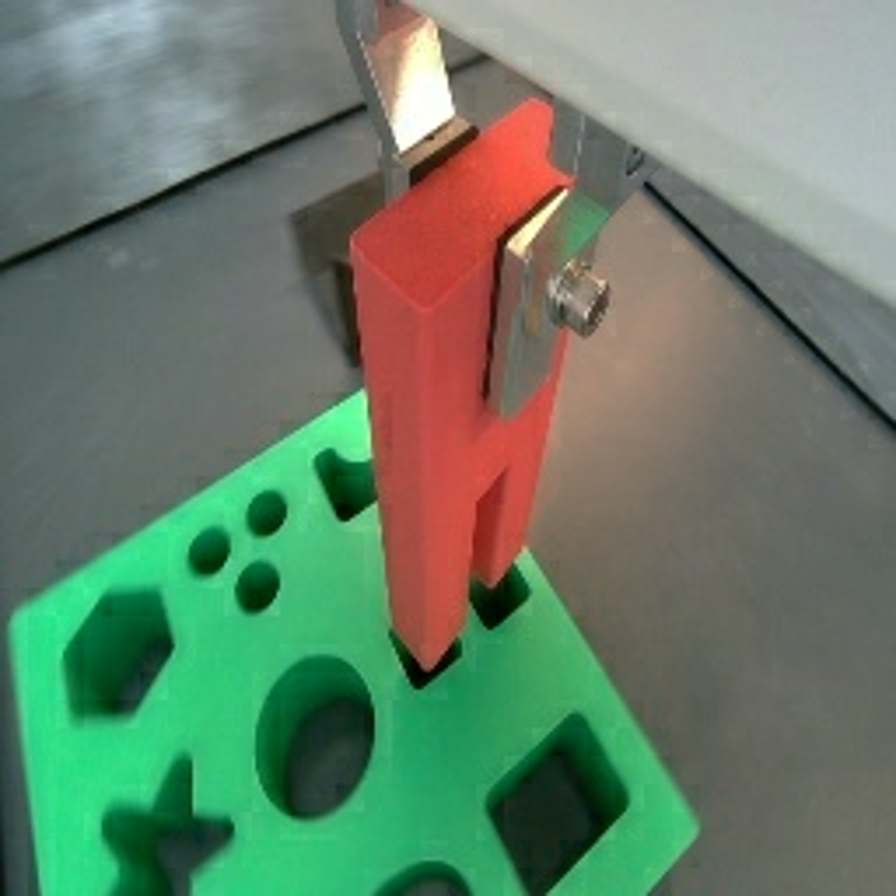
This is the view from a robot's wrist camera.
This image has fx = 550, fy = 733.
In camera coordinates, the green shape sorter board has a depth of 24.8 centimetres.
